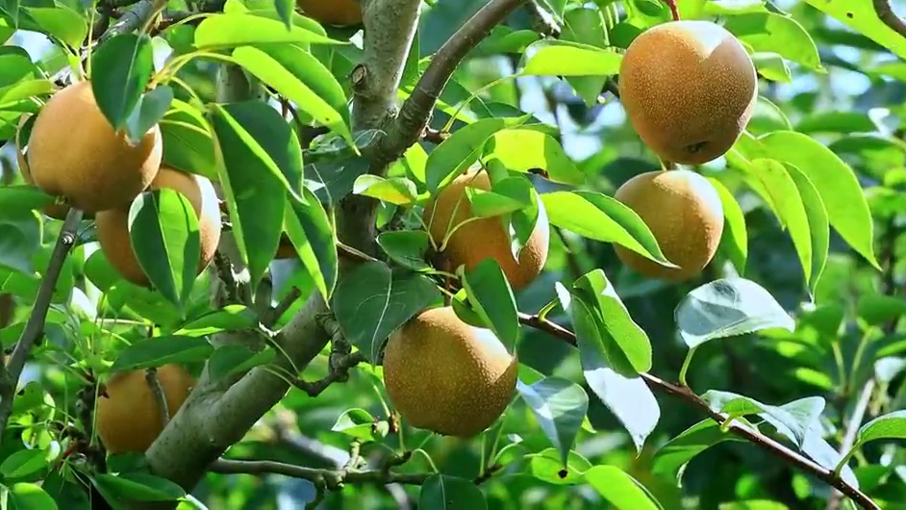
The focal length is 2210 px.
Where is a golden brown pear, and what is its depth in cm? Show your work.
Pixel: (688, 90)
Edges: (669, 22), (705, 161)
Size in the image = √((705 - 669)² + (161 - 22)²) = 144 px
Physical size ≈ 9.5 cm
Distance from the camera = focal length × physical size / size in the image = 2210 × 9.5 / 144 = 145.8 cm
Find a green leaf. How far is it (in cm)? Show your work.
Pixel: (250, 190)
Edges: (230, 113), (265, 270)
Size in the image = √((265 - 230)² + (270 - 113)²) = 161 px
Physical size ≈ 9.4 cm
Distance from the camera = focal length × physical size / size in the image = 2210 × 9.4 / 161 = 129.0 cm
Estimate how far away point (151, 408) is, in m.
1.835
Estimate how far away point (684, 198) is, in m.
1.573
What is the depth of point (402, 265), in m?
1.433
